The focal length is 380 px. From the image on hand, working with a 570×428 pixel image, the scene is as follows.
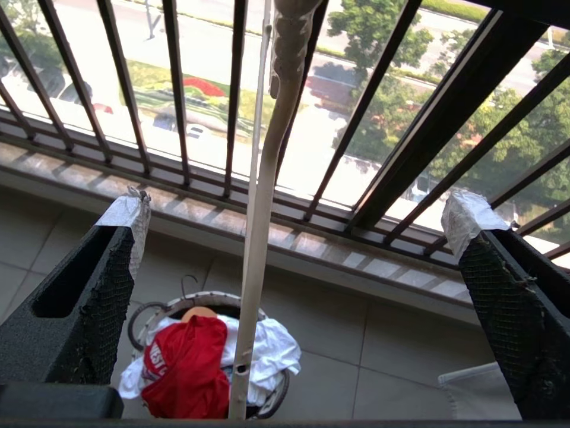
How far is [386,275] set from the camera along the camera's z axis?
116.6 cm

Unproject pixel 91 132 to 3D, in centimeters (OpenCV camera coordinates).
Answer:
(-58.0, -24.3, 112.0)

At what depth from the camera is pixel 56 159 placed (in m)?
1.17

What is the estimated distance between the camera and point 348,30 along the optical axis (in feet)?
2.06

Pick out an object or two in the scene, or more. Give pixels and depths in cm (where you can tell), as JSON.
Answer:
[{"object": "tiled floor", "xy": [407, 363], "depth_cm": 132.1}, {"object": "red short-sleeved T-shirt", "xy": [188, 368], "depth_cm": 85.5}, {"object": "thin off-white wire hanger", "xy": [259, 238]}, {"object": "white garment", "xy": [271, 351], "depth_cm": 94.5}]

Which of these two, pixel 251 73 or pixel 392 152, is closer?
pixel 251 73

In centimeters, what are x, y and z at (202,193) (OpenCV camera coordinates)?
(-25.0, -6.1, 114.5)

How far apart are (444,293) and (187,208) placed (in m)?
0.81

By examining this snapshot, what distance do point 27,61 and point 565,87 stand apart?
1088 millimetres

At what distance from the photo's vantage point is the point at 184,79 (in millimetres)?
817

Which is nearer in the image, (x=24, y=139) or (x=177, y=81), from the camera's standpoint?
(x=177, y=81)

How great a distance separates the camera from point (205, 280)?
1.36 meters

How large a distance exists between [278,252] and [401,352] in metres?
0.57

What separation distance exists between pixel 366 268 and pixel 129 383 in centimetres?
70.9

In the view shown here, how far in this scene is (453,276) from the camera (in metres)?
1.18

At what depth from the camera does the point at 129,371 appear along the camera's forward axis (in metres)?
0.91

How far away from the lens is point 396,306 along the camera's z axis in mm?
1390

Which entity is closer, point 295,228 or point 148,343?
point 148,343
